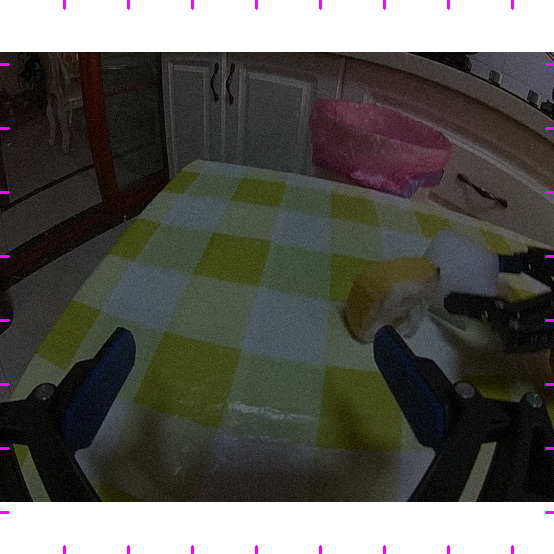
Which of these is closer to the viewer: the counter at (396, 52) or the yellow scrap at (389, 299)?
the yellow scrap
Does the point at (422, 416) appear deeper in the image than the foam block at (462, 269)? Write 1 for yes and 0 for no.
0
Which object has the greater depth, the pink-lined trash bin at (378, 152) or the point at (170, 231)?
the pink-lined trash bin at (378, 152)
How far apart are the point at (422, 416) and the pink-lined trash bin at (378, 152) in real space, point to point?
35.6cm
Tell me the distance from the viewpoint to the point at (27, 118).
248.3cm
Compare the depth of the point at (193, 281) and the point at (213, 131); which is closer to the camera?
the point at (193, 281)
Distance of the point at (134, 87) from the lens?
96.6cm
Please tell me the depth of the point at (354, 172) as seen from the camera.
38.5cm
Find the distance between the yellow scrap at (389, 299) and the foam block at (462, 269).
8.3cm
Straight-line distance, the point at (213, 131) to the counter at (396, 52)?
66.7cm
